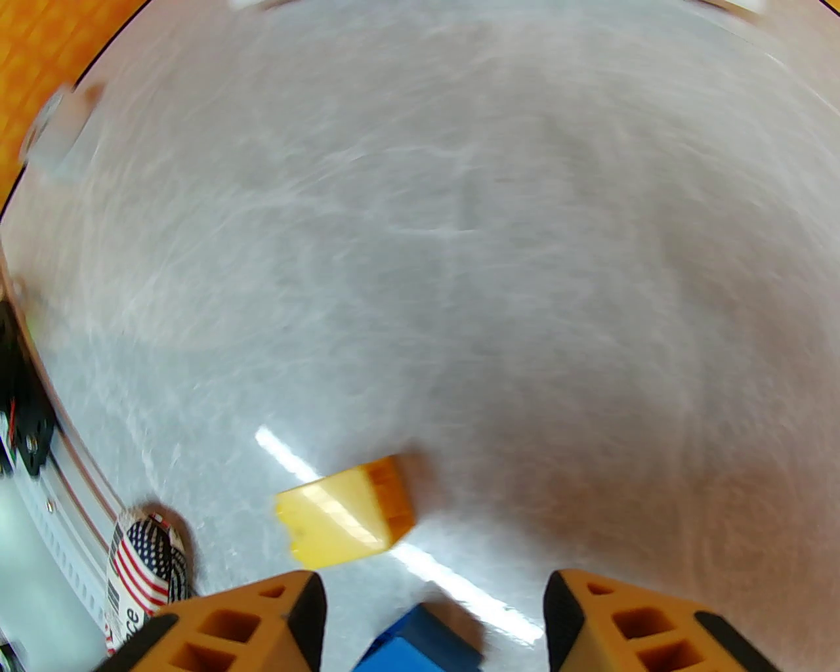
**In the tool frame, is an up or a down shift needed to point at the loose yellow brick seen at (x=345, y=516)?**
To aim directly at the loose yellow brick seen at (x=345, y=516), the end effector must shift, in its own frame, down.

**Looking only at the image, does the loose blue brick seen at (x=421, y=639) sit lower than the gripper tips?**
Yep.

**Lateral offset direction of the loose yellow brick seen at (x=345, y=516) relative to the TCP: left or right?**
For the loose yellow brick seen at (x=345, y=516), it's left.

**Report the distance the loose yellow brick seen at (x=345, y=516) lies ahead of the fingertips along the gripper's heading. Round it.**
About 0.05 m along the axis.

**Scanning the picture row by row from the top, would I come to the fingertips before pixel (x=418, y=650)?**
Yep.

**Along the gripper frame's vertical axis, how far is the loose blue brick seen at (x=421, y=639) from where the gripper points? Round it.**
The up/down move of the end effector in its own frame that lines it up with the loose blue brick seen at (x=421, y=639) is 0.08 m down.

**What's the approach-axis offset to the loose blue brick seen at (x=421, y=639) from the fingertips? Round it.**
That'd be 0.02 m.

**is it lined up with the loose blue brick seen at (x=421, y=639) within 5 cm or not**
nope

